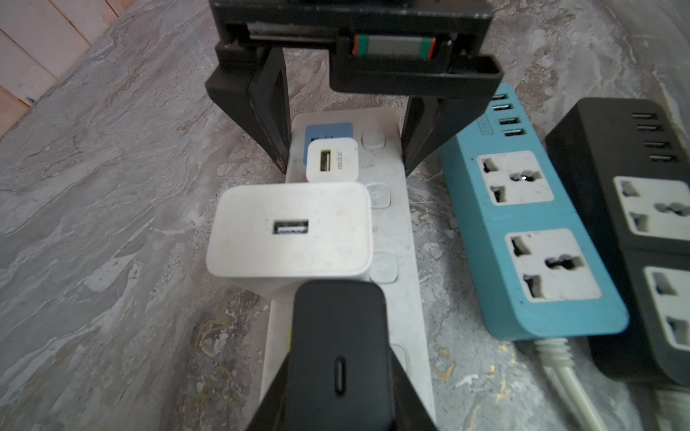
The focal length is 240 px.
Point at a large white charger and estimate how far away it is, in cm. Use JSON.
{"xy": [289, 231], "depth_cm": 7.5}
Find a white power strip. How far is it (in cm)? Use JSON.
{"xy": [395, 231], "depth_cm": 13.3}
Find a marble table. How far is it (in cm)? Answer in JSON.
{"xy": [112, 223], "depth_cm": 19.5}
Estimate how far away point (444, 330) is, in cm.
14.0
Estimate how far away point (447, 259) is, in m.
0.157
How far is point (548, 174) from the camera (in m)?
0.141
